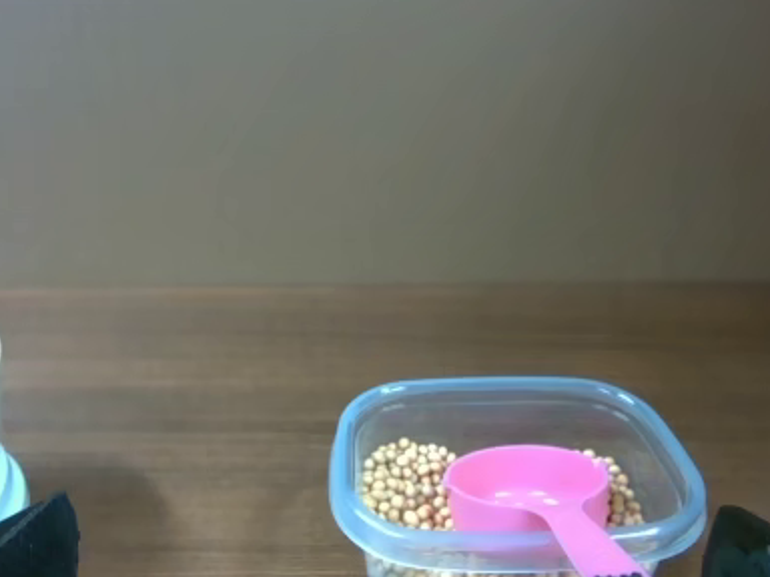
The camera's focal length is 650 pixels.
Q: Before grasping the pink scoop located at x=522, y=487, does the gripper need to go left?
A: no
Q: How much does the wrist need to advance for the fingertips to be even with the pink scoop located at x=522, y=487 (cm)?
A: 18.5 centimetres
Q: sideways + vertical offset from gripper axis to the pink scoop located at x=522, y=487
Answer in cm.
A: right by 6.4 centimetres; down by 15.1 centimetres
